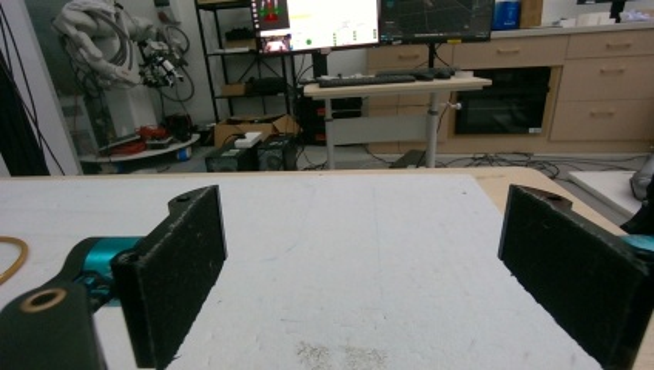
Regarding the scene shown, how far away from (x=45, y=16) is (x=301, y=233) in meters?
3.060

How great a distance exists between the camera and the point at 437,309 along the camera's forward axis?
21.6cm

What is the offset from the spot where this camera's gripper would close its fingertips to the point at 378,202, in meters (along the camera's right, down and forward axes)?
(0.049, 0.014, 0.258)

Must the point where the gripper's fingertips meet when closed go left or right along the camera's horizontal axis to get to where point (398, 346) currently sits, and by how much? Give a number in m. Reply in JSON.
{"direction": "right", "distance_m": 0.032}

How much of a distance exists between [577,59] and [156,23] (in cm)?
344.6

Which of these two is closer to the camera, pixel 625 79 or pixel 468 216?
pixel 468 216

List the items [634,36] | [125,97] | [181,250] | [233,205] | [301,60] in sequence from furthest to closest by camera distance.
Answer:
1. [301,60]
2. [125,97]
3. [634,36]
4. [233,205]
5. [181,250]

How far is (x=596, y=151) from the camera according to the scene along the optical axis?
2360mm

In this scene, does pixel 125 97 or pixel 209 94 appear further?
pixel 209 94

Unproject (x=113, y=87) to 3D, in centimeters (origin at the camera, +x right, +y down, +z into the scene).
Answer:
(-166.7, -76.3, 260.2)

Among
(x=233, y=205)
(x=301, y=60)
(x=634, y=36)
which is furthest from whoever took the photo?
(x=301, y=60)

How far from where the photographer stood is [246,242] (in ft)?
1.010

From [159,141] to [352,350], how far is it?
2942 millimetres

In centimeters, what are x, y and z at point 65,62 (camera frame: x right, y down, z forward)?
(-191.2, -89.5, 243.5)

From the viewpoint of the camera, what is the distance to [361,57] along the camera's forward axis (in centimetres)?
282.6

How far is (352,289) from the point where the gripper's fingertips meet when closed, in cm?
14.4

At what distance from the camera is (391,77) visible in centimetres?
154.3

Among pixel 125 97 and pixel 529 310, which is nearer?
pixel 529 310

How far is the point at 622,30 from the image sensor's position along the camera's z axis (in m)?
2.099

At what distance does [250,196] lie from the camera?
40.8cm

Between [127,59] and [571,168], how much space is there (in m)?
3.310

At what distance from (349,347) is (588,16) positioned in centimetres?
299.2

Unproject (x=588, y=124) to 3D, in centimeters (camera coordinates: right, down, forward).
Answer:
(182.4, -42.1, 231.6)

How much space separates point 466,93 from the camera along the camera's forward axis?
8.085 feet

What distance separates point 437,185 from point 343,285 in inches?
8.44

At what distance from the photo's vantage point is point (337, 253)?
0.928ft

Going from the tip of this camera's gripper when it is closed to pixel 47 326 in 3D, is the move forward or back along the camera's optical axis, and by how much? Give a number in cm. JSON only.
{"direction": "back", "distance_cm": 6.6}
